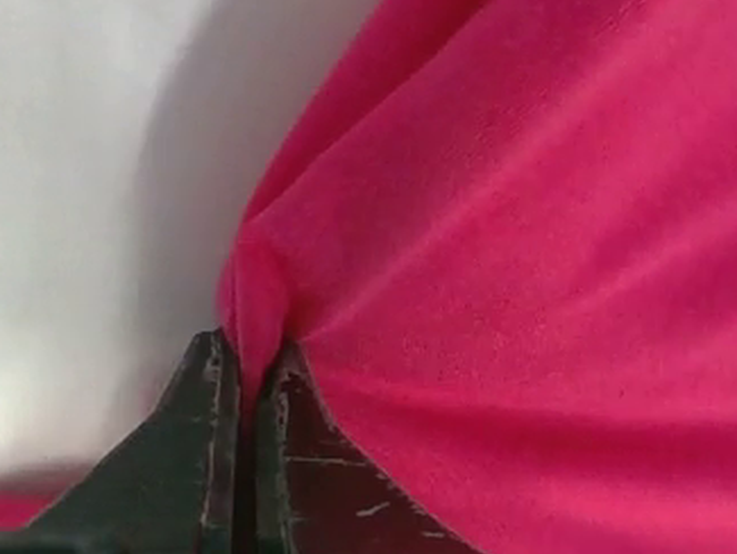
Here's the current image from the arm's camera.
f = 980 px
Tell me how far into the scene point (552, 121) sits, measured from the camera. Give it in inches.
Approximately 5.5 inches
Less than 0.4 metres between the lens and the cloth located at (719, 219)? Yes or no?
Yes
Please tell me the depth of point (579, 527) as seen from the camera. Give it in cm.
Approximately 17.6 centimetres
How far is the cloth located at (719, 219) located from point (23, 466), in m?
Approximately 0.117 metres
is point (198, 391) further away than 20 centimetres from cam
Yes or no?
No
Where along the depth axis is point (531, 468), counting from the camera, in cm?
Approximately 16.9 centimetres
